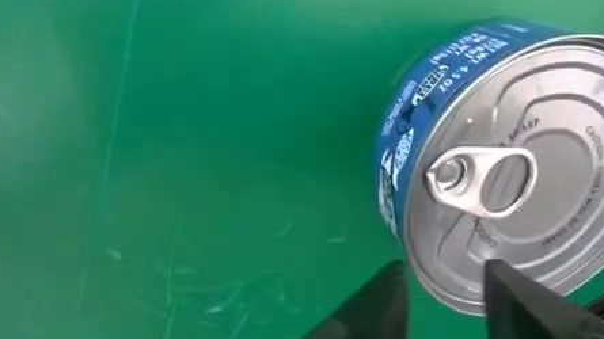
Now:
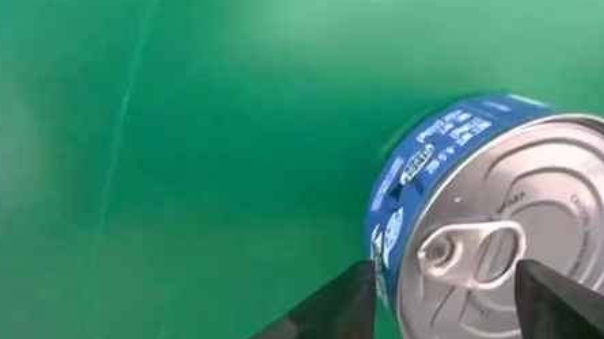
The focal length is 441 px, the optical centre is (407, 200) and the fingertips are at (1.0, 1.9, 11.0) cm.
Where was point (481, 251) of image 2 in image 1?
[492, 177]
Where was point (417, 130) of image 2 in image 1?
[431, 54]
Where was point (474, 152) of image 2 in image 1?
[489, 70]
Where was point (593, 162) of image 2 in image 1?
out of view
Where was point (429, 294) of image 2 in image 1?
[437, 218]
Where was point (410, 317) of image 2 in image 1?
[417, 242]
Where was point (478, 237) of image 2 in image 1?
[489, 162]
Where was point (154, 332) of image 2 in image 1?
[164, 254]
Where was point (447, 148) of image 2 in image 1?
[461, 67]
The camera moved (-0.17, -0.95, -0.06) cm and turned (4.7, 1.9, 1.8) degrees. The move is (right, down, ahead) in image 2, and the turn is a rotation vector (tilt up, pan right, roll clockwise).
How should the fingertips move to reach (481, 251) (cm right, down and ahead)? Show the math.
Match in image 1: (492, 177)
Lens distortion: small
Without the rotation = (492, 177) rotated by (-4.7, -1.9, -1.8) degrees = (477, 211)
Parallax in y = 211 - 251 = -40 px
Pixels from centre = 211 - 200 = 11 px
Depth = (focal length * move down - pixels from centre * move ahead) / parallax = (441 * (-0.95) - 11 * (-0.06)) / (-40) = (-418.95 - (-0.66)) / (-40) = -418.29 / (-40) = 10.5 cm
Right of the camera = (x - centre x) * depth / focal length = (481 - 407) * 10.5 / 441 = 1.8 cm
Down from the camera = (y - centre y) * depth / focal length = (251 - 200) * 10.5 / 441 = 1.2 cm
Offset = (right, down, depth) - fingertips = (1.8, 1.2, 10.5) - (1.0, 1.9, 11.0) = (0.8, -0.7, -0.5) cm
Would the fingertips close on that exact spot? yes
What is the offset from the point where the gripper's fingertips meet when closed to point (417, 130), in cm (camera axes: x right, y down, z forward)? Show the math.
Match in image 1: (431, 54)
Lens distortion: small
Without the rotation = (431, 54) rotated by (-4.7, -1.9, -1.8) degrees = (412, 93)
Parallax in y = 93 - 130 = -37 px
Pixels from centre = 93 - 200 = -107 px
Depth = (focal length * move down - pixels from centre * move ahead) / parallax = (441 * (-0.95) - (-107) * (-0.06)) / (-37) = (-418.95 - 6.42) / (-37) = -425.37 / (-37) = 11.5 cm
Right of the camera = (x - centre x) * depth / focal length = (417 - 407) * 11.5 / 441 = 0.3 cm
Down from the camera = (y - centre y) * depth / focal length = (130 - 200) * 11.5 / 441 = -1.8 cm
Offset = (right, down, depth) - fingertips = (0.3, -1.8, 11.5) - (1.0, 1.9, 11.0) = (-0.7, -3.7, 0.5) cm
Would the fingertips close on that exact spot? no
